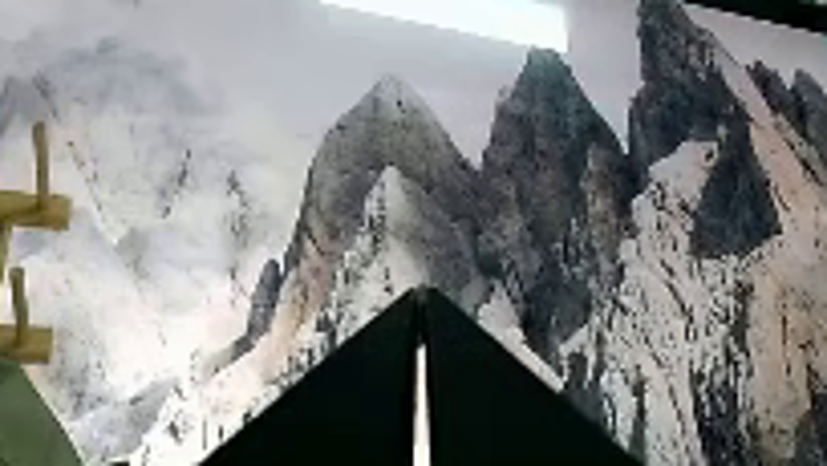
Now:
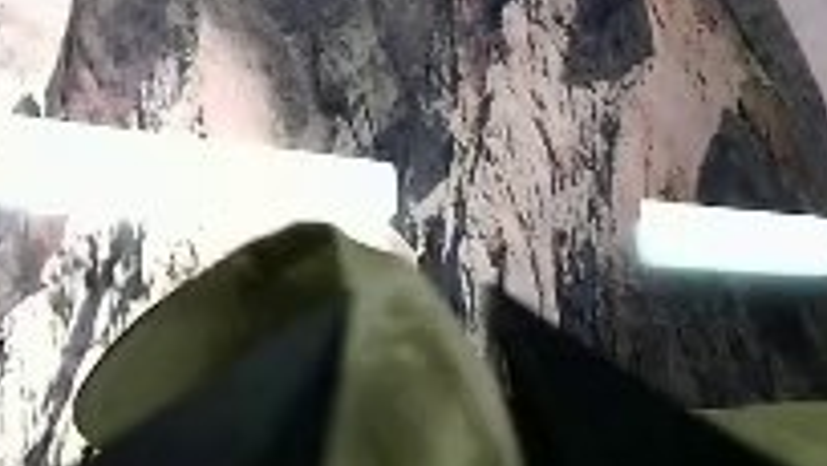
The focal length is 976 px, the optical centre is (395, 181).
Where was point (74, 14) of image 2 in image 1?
[304, 209]
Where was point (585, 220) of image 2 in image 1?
[723, 365]
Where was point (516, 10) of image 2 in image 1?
[644, 201]
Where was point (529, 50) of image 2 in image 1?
[657, 231]
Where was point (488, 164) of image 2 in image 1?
[624, 315]
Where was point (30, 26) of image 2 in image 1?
[278, 217]
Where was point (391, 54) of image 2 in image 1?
[536, 235]
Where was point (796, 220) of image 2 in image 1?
out of view
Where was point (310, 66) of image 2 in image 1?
[471, 243]
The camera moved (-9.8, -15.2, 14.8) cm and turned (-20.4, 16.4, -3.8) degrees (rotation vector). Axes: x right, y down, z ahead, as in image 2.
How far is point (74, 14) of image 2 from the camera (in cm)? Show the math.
In image 1: (304, 209)
Lens distortion: small
With the camera's turn undone = (304, 209) rotated by (20.4, -16.4, 3.8) degrees = (-1, -182)
Shift in y = -182 − 14 = -196 px
Pixels from centre = -182 − 181 = -363 px
Depth = (focal length × move down − pixels from centre × move ahead) ÷ shift = (976 × (-15.2) − (-363) × 14.8) ÷ (-196) = (-14835.2 − (-5372.4)) ÷ (-196) = -9462.8 ÷ (-196) = 48.3 cm
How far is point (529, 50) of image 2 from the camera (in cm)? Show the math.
In image 1: (657, 231)
Lens distortion: small
With the camera's turn undone = (657, 231) rotated by (20.4, -16.4, 3.8) degrees = (382, -115)
Shift in y = -115 − 50 = -165 px
Pixels from centre = -115 − 181 = -296 px
Depth = (focal length × move down − pixels from centre × move ahead) ÷ shift = (976 × (-15.2) − (-296) × 14.8) ÷ (-165) = (-14835.2 − (-4380.8)) ÷ (-165) = -10454.4 ÷ (-165) = 63.4 cm
